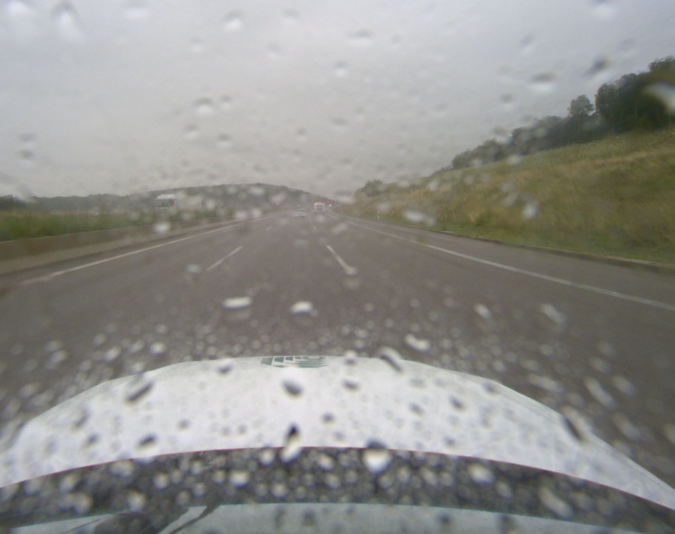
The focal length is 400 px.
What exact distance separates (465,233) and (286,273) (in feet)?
50.8

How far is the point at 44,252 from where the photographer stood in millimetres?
10358

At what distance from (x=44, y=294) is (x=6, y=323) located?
2.01m

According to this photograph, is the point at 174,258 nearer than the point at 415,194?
Yes

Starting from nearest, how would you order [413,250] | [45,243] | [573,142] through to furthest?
[45,243]
[413,250]
[573,142]

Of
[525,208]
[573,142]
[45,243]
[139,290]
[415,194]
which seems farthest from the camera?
[415,194]

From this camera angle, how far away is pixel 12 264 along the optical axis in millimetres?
9134

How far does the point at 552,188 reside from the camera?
23291mm

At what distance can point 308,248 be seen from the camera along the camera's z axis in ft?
48.2

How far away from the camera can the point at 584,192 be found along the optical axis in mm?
20327

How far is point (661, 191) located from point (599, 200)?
2274 millimetres

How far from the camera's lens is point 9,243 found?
29.7ft

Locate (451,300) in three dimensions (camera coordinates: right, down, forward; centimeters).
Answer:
(176, 49, 679)

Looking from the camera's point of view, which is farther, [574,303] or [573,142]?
[573,142]

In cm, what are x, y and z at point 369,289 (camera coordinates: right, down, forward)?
(52, 38, 743)

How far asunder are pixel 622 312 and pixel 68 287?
9.53 metres

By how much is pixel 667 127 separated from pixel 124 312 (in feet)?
132

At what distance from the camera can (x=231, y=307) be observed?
20.1 feet

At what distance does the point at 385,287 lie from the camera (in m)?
7.74

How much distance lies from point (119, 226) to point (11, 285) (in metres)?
8.54

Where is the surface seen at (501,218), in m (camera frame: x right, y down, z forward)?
(9.34, -2.93, 24.35)

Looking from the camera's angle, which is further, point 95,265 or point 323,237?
point 323,237

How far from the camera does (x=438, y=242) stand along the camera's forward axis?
1737 cm
